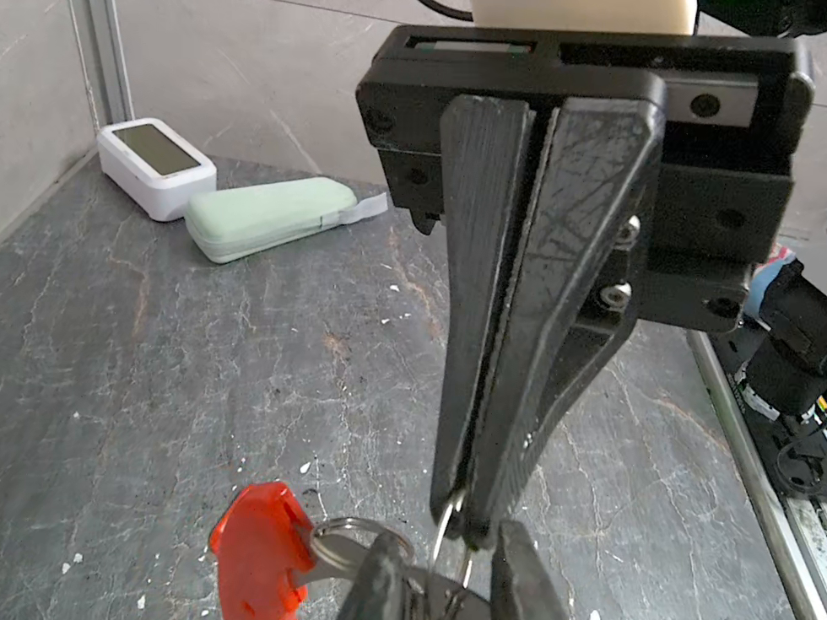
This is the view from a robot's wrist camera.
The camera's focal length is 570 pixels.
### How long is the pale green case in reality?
170mm

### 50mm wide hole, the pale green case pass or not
No

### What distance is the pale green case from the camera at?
575mm

